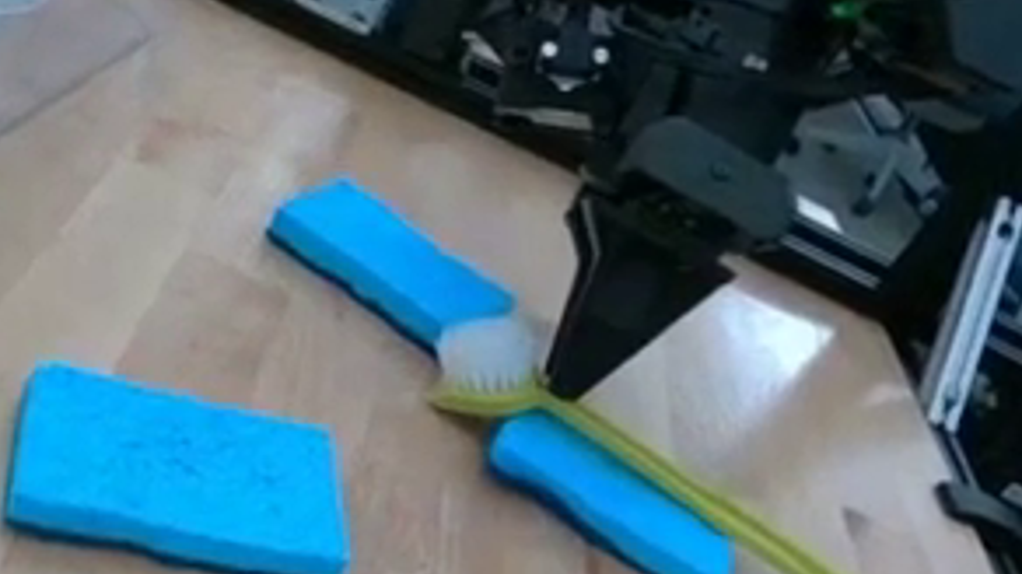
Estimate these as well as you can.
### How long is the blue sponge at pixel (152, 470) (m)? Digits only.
0.103

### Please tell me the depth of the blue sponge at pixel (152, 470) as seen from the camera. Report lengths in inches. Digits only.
13.7

